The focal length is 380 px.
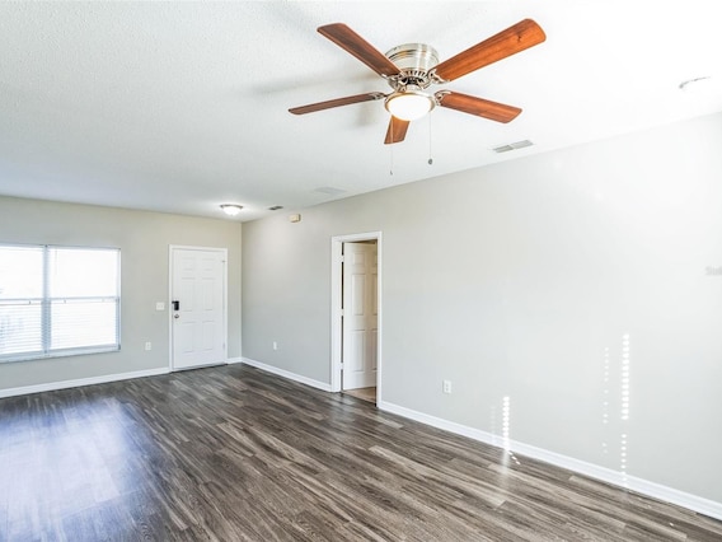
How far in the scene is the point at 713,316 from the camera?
2577 mm

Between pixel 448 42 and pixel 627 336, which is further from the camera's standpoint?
pixel 627 336

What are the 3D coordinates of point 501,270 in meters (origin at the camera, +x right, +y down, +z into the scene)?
(1.28, 0.00, 3.53)

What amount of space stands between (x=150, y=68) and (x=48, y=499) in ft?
9.56

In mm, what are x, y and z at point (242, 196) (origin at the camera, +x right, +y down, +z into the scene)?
(-1545, -961, 4834)

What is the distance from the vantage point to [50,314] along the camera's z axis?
5006 mm

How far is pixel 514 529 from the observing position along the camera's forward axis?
2365mm

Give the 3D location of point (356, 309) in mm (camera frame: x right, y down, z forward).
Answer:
(-72, 543, 5291)

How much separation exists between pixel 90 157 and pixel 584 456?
4.82m

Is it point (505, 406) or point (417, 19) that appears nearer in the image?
point (417, 19)

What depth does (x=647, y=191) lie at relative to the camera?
2813mm

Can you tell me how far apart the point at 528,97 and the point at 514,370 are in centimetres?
224

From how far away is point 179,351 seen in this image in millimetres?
6158

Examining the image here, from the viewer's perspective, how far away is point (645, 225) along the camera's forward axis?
2.82m

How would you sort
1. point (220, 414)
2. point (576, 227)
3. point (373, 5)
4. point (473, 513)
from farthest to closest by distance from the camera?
point (220, 414)
point (576, 227)
point (473, 513)
point (373, 5)

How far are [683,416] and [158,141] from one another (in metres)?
4.30

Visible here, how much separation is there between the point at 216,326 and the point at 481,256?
4.89m

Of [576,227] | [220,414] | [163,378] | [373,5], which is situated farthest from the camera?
[163,378]

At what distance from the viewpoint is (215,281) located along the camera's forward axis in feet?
21.8

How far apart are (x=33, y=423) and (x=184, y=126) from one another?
364cm

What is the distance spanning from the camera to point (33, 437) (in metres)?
3.52

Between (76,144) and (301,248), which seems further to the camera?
(301,248)

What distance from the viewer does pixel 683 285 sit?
2.68 m
